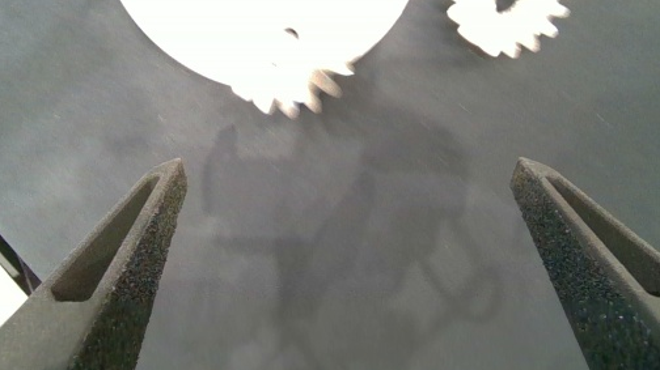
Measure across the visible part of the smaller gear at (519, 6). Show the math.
Real size ≈ 4.4 cm
Endpoints: (452, 6), (562, 6)
Size in pixels = 562 - 452 = 110 px
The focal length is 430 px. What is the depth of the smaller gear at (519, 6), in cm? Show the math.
Depth = focal length * real size / size in pixels = 430 * 4.4 / 110 = 17.2 cm
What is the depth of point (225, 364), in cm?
25.2
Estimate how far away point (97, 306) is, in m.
0.074
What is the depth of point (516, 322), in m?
0.232
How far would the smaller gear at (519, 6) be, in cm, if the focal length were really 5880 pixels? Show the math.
Depth = focal length * real size / size in pixels = 5880 * 4.4 / 110 = 235.2 cm
